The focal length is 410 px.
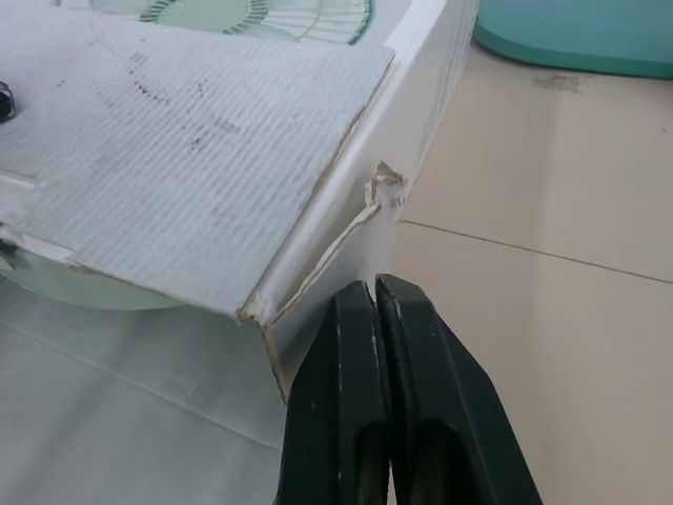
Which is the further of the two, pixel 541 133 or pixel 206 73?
pixel 541 133

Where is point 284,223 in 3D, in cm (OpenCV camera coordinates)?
(-0.9, -0.6, 7.7)

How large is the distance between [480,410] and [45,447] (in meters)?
0.146

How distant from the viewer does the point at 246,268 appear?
0.234 feet

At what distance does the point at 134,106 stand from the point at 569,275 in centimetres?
17.1

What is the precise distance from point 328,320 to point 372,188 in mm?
34

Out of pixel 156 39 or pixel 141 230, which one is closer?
pixel 141 230

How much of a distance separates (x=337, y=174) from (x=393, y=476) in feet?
0.182

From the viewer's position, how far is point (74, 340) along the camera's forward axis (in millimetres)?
162

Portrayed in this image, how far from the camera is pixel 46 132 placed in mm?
101

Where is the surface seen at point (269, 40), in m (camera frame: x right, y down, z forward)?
(-0.019, -0.064, 0.123)

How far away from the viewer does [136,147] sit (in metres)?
0.095

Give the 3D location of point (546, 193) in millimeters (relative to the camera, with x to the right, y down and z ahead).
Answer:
(105, -32, 209)

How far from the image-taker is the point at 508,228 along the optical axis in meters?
0.194

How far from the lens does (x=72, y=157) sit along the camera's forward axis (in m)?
0.095

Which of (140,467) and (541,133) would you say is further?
(541,133)

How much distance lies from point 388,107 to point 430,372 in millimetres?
65

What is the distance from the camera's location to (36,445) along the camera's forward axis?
140 millimetres

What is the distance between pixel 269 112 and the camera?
0.100 meters

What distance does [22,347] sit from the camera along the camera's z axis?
0.161m

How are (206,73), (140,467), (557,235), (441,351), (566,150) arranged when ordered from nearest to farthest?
(441,351) → (206,73) → (140,467) → (557,235) → (566,150)

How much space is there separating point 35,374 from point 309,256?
13.9cm

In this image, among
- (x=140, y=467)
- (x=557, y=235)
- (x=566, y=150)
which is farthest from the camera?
(x=566, y=150)
